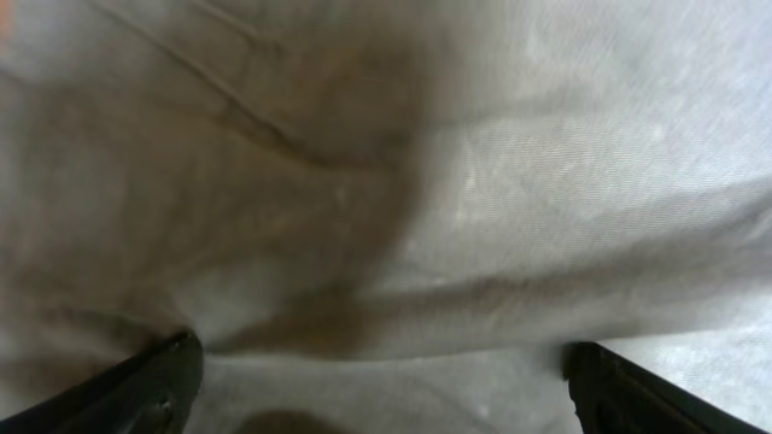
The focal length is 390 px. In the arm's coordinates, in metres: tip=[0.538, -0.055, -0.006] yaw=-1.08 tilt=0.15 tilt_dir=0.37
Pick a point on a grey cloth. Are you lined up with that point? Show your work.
Grey cloth: at (405, 191)
Going straight down, the gripper lands at: (383, 350)
Gap right in the picture ≈ 0.004 m
Gap up in the picture ≈ 0.041 m
Picture right, in the arm's axes = (cos(yaw), sin(yaw)) = (cos(-1.08), sin(-1.08)) = (0.471, -0.882)
Picture up, in the arm's axes = (-sin(yaw), cos(yaw)) = (0.882, 0.471)
Move = gap right · picture right + gap up · picture up = 0.004 · (0.471, -0.882) + 0.041 · (0.882, 0.471) = (0.038, 0.016) m
Target = tip + move = (0.538, -0.055) + (0.038, 0.016) = (0.576, -0.039) m
Length of the move = √(0.038² + 0.016²) = 0.041 m
Lined up (within 0.02 m)? 0.041 ≥ 0.02, so no
